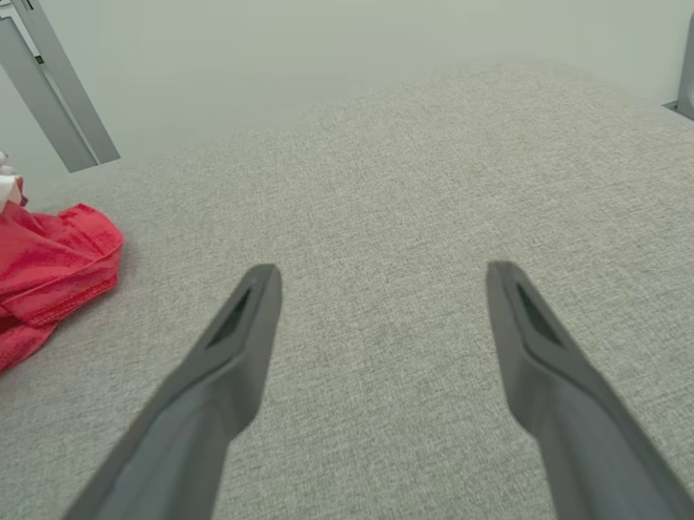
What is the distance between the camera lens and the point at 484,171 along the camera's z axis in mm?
317

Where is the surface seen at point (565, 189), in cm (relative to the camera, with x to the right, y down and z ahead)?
(12.5, -4.0, 28.9)

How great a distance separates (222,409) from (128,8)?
0.711 metres

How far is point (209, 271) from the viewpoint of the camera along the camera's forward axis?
29.1 centimetres

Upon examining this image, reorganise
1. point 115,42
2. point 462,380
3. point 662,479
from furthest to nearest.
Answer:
point 115,42
point 462,380
point 662,479

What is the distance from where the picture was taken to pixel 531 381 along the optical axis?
8.4 cm

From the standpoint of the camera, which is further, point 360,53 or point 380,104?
point 360,53

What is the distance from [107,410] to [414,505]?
13.9cm

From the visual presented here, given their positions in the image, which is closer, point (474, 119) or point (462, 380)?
point (462, 380)

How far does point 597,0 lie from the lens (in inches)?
30.05

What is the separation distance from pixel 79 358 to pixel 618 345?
0.245 meters

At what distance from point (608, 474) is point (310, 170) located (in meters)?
0.310

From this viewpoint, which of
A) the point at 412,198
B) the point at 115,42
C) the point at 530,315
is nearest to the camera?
the point at 530,315

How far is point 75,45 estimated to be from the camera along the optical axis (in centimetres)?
66.4

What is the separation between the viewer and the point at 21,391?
0.249m

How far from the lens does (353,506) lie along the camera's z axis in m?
0.183

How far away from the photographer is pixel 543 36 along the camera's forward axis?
77.8cm

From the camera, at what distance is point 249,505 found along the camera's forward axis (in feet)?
0.626

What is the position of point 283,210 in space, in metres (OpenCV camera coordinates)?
(-0.038, -0.031, 0.323)

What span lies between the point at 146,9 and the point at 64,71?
0.454 ft

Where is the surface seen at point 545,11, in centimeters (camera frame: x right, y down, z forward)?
(30.2, -37.8, 75.7)

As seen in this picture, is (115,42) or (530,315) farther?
(115,42)

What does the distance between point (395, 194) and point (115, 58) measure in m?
0.548
